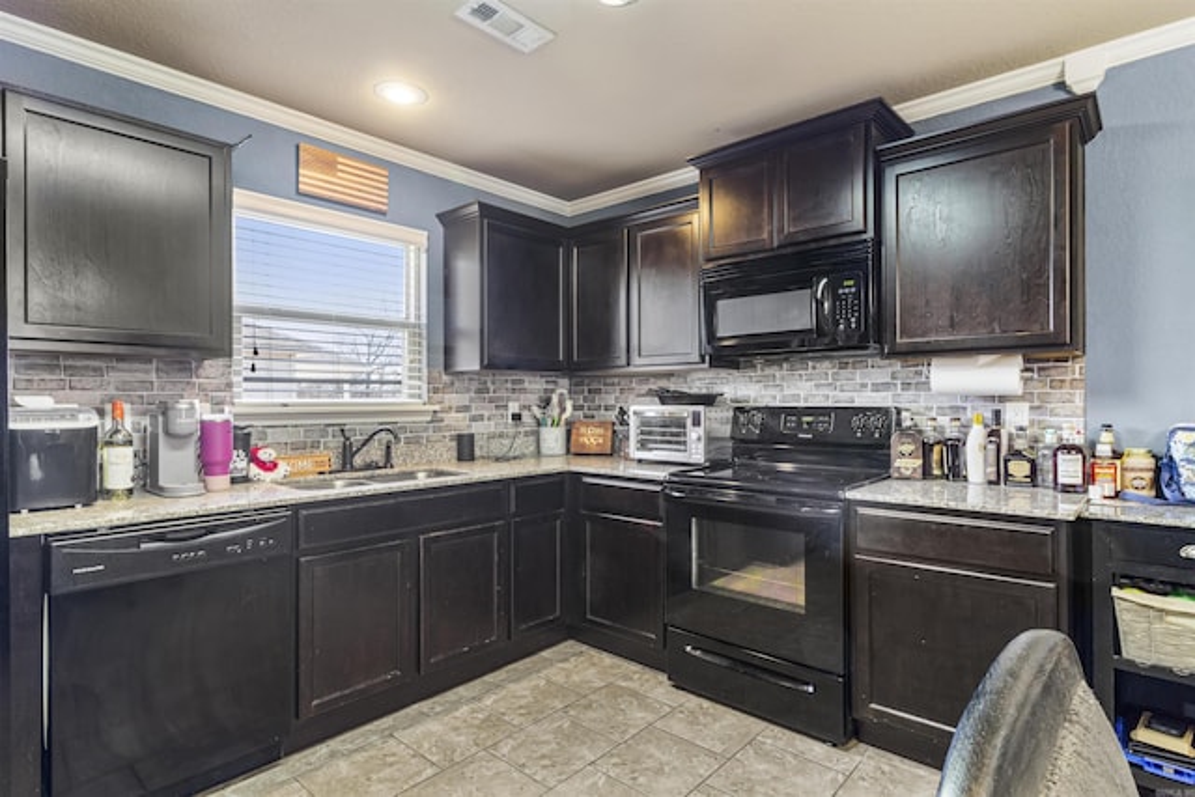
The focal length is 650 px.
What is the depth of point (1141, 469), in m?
2.314
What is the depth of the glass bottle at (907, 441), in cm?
279.9
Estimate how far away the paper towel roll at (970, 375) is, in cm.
262.5
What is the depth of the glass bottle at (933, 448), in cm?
281.6
